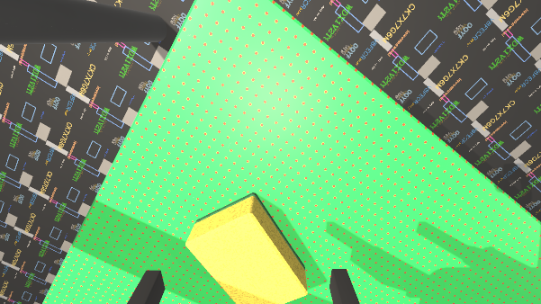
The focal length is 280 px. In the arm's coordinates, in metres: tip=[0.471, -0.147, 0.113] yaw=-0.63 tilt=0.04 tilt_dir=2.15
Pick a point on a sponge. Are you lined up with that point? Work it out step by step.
Sponge: pixel (248, 255)
Spot straight below the gripper: (264, 158)
Gap right in the picture ≈ -0.012 m
Gap up in the picture ≈ -0.080 m
Picture right, in the arm's axes = (cos(yaw), sin(yaw)) = (cos(-0.63), sin(-0.63)) = (0.808, -0.589)
Picture up, in the arm's axes = (-sin(yaw), cos(yaw)) = (0.589, 0.808)
Move = gap right × picture right + gap up × picture up = -0.012 × (0.808, -0.589) + (-0.080) × (0.589, 0.808) = (-0.057, -0.058) m
New position = tip + move = (0.471, -0.147) + (-0.057, -0.058) = (0.414, -0.205) m
Length of the move = √((-0.057)² + (-0.058)²) = 0.081 m
Lined up (within 0.02 m)? 0.081 ≥ 0.02, so no
